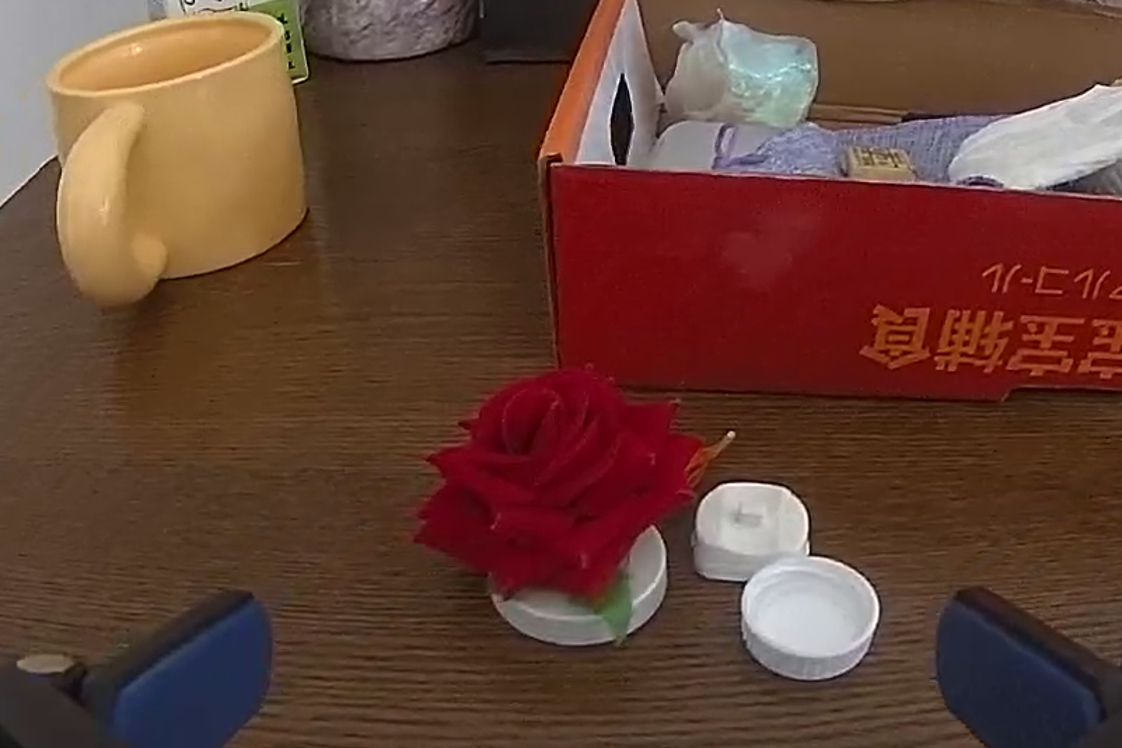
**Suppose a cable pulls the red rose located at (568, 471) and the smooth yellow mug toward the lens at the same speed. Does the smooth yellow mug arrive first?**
no

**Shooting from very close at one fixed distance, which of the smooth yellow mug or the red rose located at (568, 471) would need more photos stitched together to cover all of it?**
the smooth yellow mug

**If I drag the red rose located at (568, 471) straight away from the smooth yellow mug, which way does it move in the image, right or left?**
right

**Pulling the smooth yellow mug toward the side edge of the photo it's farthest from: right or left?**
right

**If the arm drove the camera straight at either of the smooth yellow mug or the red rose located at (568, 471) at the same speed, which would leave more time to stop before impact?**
the smooth yellow mug

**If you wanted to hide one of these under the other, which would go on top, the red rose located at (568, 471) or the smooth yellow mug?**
the smooth yellow mug

